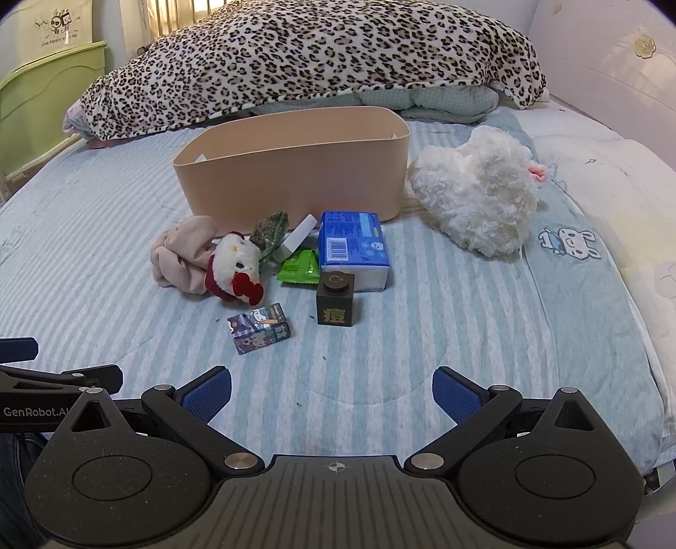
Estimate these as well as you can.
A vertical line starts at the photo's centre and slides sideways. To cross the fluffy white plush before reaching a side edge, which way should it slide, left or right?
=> right
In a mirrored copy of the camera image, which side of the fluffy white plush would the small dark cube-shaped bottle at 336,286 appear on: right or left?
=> right
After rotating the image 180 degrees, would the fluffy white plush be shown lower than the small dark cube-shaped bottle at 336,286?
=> yes
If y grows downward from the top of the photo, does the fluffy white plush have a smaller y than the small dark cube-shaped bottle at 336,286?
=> yes
